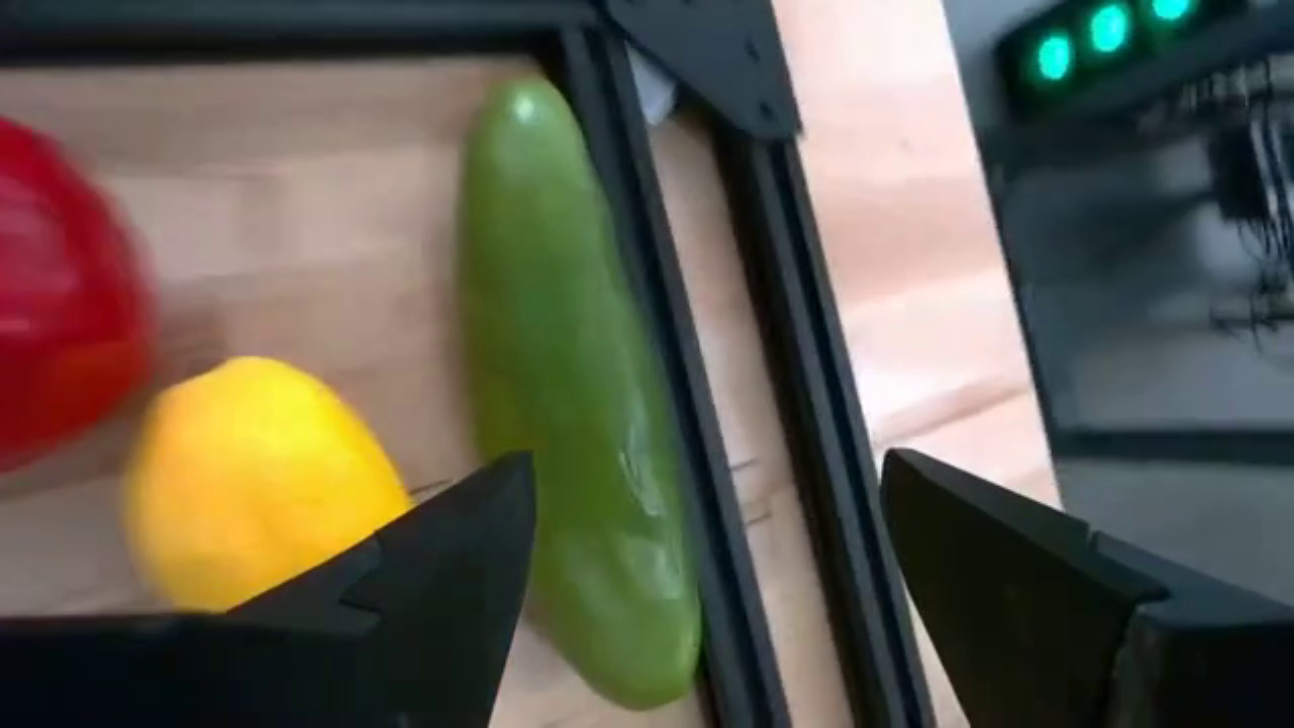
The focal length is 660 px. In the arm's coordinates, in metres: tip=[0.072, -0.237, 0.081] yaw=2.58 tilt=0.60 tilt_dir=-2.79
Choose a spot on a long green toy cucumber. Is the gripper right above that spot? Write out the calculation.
Long green toy cucumber: at (567, 365)
Where the gripper would land: (609, 466)
Offset right in the picture ≈ -0.011 m
Offset up in the picture ≈ 0.025 m
Picture right, in the arm's axes = (cos(yaw), sin(yaw)) = (cos(2.58), sin(2.58)) = (-0.846, 0.533)
Picture up, in the arm's axes = (-sin(yaw), cos(yaw)) = (-0.533, -0.846)
Move = offset right · picture right + offset up · picture up = -0.011 · (-0.846, 0.533) + 0.025 · (-0.533, -0.846) = (-0.004, -0.027) m
Goal = tip + move = (0.072, -0.237) + (-0.004, -0.027) = (0.068, -0.264) m
Distance to move = √((-0.004)² + (-0.027)²) = 0.027 m
Lined up (within 0.02 m)? 0.027 ≥ 0.02, so no
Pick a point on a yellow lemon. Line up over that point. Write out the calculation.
Yellow lemon: at (255, 476)
Where the gripper would land: (609, 466)
Offset right in the picture ≈ -0.075 m
Offset up in the picture ≈ -0.001 m
Picture right, in the arm's axes = (cos(yaw), sin(yaw)) = (cos(2.58), sin(2.58)) = (-0.846, 0.533)
Picture up, in the arm's axes = (-sin(yaw), cos(yaw)) = (-0.533, -0.846)
Move = offset right · picture right + offset up · picture up = -0.075 · (-0.846, 0.533) + (-0.001) · (-0.533, -0.846) = (0.064, -0.039) m
Goal = tip + move = (0.072, -0.237) + (0.064, -0.039) = (0.136, -0.276) m
Distance to move = √(0.064² + (-0.039)²) = 0.075 m
Lined up before moving (within 0.02 m)? 0.075 ≥ 0.02, so no
